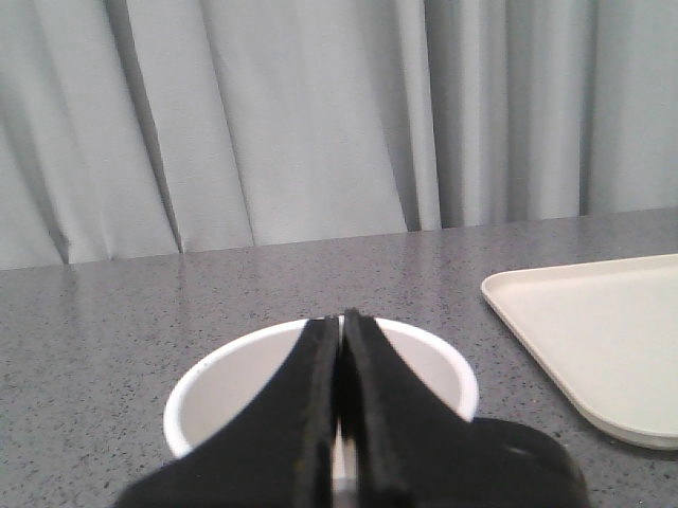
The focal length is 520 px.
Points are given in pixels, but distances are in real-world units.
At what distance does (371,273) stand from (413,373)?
0.423 metres

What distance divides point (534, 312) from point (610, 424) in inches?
5.79

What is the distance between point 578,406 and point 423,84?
42.8 cm

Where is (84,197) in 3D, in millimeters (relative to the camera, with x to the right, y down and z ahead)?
(-306, -40, 627)

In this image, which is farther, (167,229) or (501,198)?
(501,198)

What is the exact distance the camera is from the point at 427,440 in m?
0.068

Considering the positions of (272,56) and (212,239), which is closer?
(272,56)

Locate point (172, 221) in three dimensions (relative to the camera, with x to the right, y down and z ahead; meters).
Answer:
(-0.207, -0.011, 0.642)

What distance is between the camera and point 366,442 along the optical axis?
75 mm

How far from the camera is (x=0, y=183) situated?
2.007 ft

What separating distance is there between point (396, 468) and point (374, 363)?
33 mm

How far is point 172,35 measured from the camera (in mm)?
562

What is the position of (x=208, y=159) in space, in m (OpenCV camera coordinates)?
(-0.153, -0.083, 0.607)

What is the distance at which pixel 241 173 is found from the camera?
63.0 cm

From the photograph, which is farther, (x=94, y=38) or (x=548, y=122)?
(x=548, y=122)

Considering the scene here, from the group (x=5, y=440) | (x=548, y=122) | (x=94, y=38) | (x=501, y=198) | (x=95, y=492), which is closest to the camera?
(x=95, y=492)

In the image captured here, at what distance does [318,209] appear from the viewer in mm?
641

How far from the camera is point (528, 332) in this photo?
1.188ft

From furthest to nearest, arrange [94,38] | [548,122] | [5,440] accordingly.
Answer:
[548,122]
[94,38]
[5,440]

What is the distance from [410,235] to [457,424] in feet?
1.829

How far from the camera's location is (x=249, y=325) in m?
0.423

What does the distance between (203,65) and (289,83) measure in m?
0.097

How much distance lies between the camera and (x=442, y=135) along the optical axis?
64.9 cm
